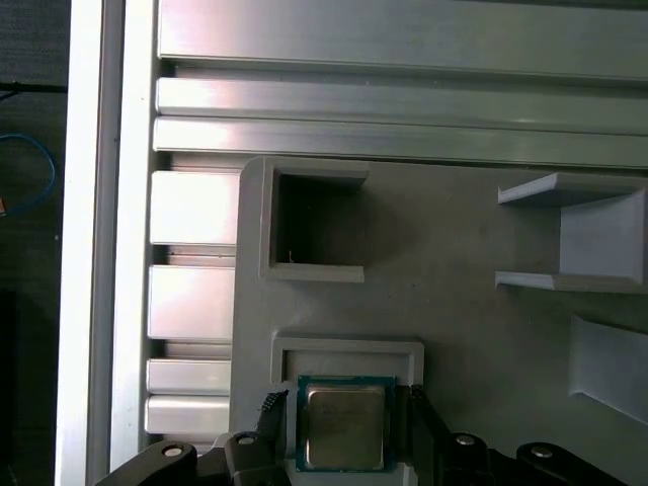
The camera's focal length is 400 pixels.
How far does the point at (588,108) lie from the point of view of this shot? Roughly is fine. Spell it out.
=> eighteen centimetres
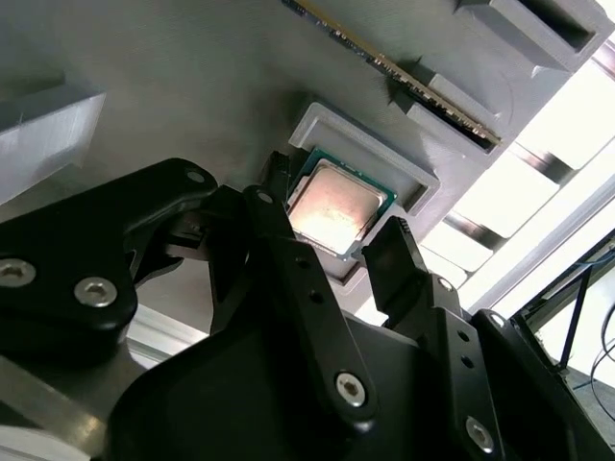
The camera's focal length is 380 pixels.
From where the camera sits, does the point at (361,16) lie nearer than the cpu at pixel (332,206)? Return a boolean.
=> true
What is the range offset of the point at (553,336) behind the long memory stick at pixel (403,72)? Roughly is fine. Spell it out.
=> one hundred five centimetres
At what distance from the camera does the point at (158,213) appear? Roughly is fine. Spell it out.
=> nine centimetres
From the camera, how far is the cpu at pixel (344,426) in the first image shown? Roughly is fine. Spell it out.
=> fifteen centimetres
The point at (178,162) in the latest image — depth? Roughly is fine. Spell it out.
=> eleven centimetres
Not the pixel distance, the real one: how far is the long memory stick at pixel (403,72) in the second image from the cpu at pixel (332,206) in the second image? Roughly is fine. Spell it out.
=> five centimetres
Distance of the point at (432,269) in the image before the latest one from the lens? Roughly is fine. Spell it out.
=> seventeen centimetres
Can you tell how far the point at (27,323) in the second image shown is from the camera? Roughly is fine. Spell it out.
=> six centimetres
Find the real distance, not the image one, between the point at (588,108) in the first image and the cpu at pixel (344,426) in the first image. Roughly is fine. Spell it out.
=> seventeen centimetres
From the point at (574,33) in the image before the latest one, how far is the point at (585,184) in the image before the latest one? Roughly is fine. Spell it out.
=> nine centimetres
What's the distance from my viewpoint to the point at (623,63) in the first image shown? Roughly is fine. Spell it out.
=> eighteen centimetres
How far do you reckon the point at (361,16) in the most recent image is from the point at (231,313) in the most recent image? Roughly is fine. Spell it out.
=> ten centimetres
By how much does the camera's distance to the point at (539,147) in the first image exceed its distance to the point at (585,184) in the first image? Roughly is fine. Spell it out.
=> four centimetres
